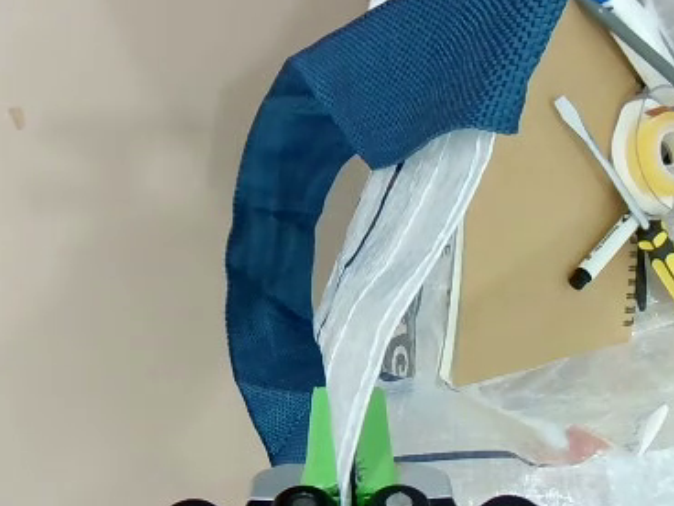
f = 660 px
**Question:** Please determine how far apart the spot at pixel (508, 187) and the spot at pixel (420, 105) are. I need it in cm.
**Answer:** 11.1 centimetres

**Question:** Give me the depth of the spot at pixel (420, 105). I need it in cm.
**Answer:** 12.6 centimetres

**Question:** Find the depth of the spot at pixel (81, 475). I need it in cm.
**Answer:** 28.9 centimetres

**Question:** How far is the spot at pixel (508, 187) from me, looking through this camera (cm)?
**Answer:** 22.8 centimetres

